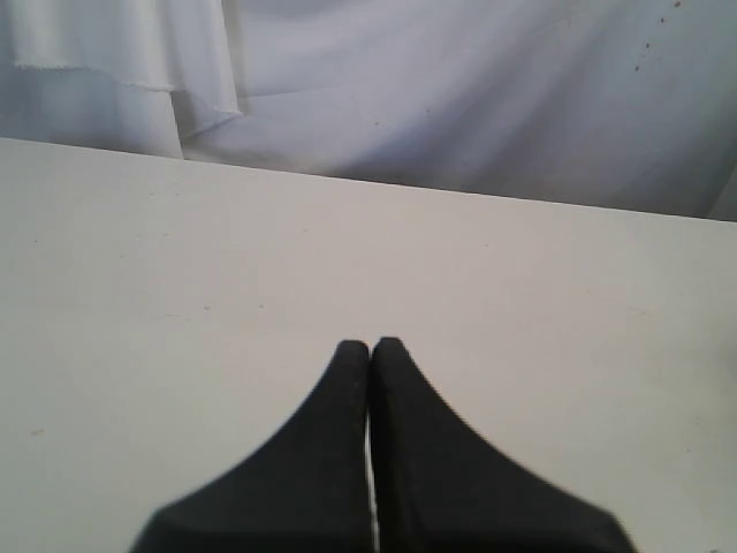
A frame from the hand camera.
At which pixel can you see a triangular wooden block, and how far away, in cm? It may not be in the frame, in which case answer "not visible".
not visible
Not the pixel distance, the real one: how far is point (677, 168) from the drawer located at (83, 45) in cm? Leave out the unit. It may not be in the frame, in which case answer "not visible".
not visible
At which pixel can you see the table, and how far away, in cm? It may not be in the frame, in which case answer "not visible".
(174, 252), 52.7 centimetres
